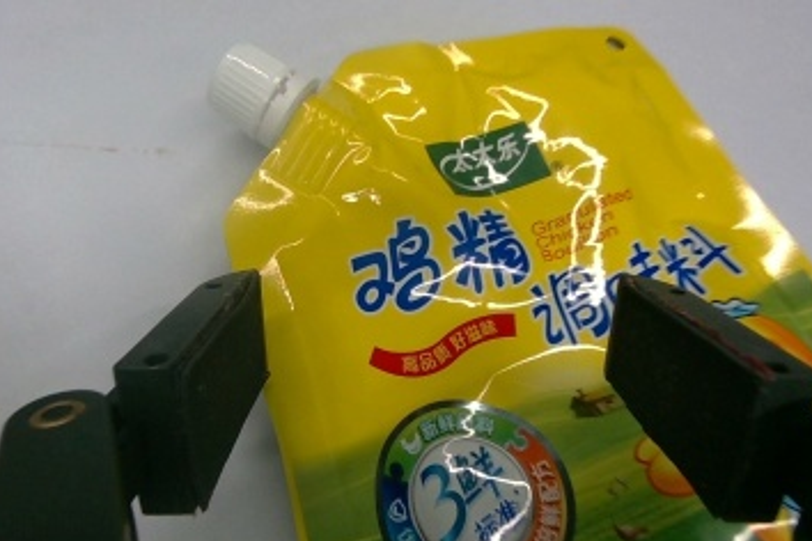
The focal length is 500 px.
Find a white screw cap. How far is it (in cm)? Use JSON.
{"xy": [258, 85], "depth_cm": 12.1}
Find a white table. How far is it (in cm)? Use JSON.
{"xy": [51, 173], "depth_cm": 13.3}
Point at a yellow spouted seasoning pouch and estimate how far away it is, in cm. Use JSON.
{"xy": [544, 310], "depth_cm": 12.7}
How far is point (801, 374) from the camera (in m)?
0.061
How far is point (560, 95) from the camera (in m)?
0.152
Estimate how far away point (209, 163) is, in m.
0.139
